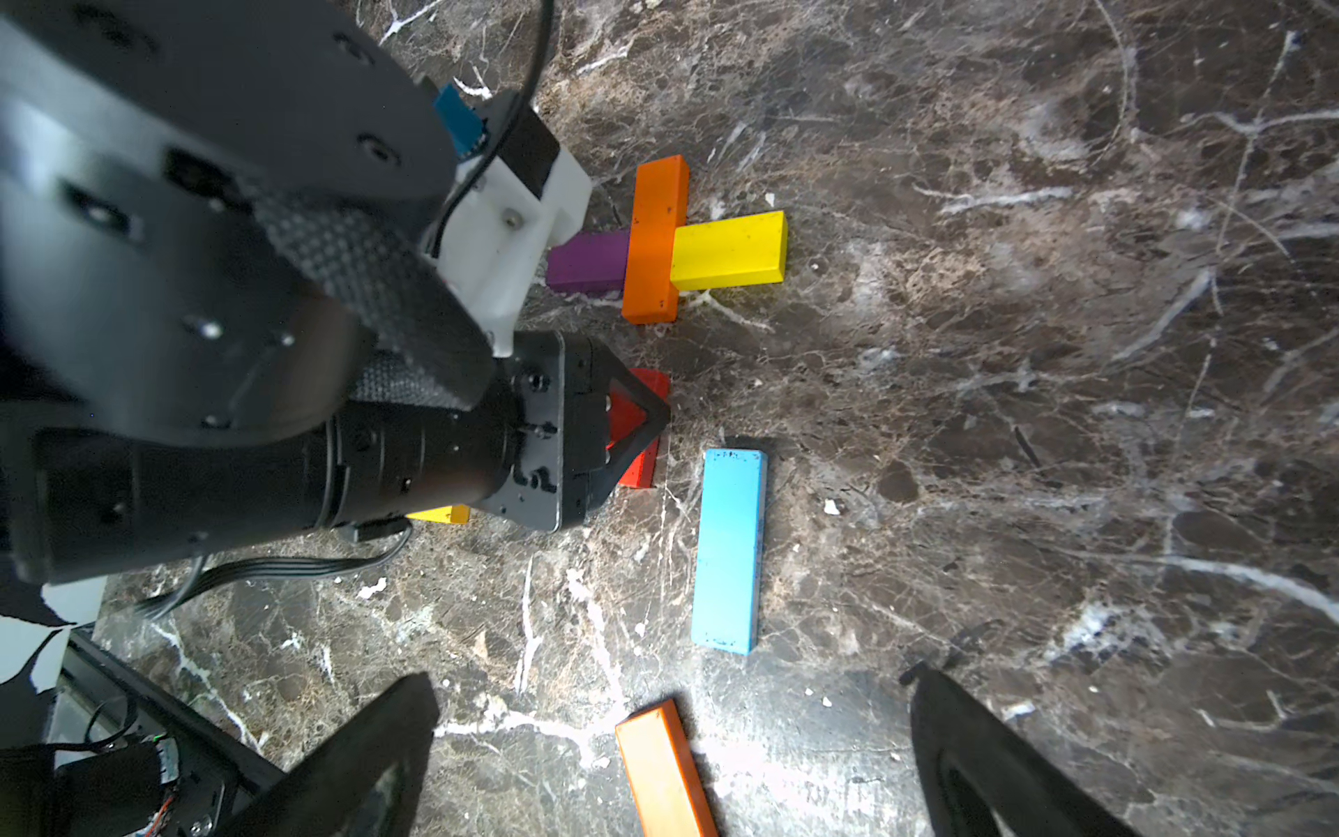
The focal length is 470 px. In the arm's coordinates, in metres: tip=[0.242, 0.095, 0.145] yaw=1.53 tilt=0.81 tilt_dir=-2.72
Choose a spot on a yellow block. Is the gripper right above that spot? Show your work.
Yellow block: at (727, 254)
Spot straight below the gripper: (792, 616)
Offset right in the image: about -0.020 m
Offset up in the image: about 0.167 m
Image right, in the arm's axes = (cos(yaw), sin(yaw)) = (cos(1.53), sin(1.53)) = (0.041, 0.999)
Image up, in the arm's axes = (-sin(yaw), cos(yaw)) = (-0.999, 0.041)
Move = offset right * image right + offset up * image up = -0.020 * (0.041, 0.999) + 0.167 * (-0.999, 0.041) = (-0.168, -0.013) m
New position = tip + move = (0.242, 0.095) + (-0.168, -0.013) = (0.074, 0.082) m
Distance to move = sqrt((-0.168)^2 + (-0.013)^2) = 0.169 m
Lined up (within 0.02 m)? 0.169 >= 0.02, so no
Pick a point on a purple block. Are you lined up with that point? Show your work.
Purple block: at (588, 266)
Spot straight below the gripper: (792, 616)
Offset right in the image: about -0.108 m
Offset up in the image: about 0.184 m
Image right, in the arm's axes = (cos(yaw), sin(yaw)) = (cos(1.53), sin(1.53)) = (0.041, 0.999)
Image up, in the arm's axes = (-sin(yaw), cos(yaw)) = (-0.999, 0.041)
Move = offset right * image right + offset up * image up = -0.108 * (0.041, 0.999) + 0.184 * (-0.999, 0.041) = (-0.188, -0.100) m
New position = tip + move = (0.242, 0.095) + (-0.188, -0.100) = (0.054, -0.005) m
Distance to move = sqrt((-0.188)^2 + (-0.100)^2) = 0.213 m
Lined up (within 0.02 m)? 0.213 >= 0.02, so no
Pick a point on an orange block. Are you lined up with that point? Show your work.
Orange block: at (662, 178)
Spot straight below the gripper: (792, 616)
Offset right in the image: about -0.056 m
Offset up in the image: about 0.223 m
Image right, in the arm's axes = (cos(yaw), sin(yaw)) = (cos(1.53), sin(1.53)) = (0.041, 0.999)
Image up, in the arm's axes = (-sin(yaw), cos(yaw)) = (-0.999, 0.041)
Move = offset right * image right + offset up * image up = -0.056 * (0.041, 0.999) + 0.223 * (-0.999, 0.041) = (-0.225, -0.047) m
New position = tip + move = (0.242, 0.095) + (-0.225, -0.047) = (0.017, 0.048) m
Distance to move = sqrt((-0.225)^2 + (-0.047)^2) = 0.230 m
Lined up (within 0.02 m)? 0.230 >= 0.02, so no
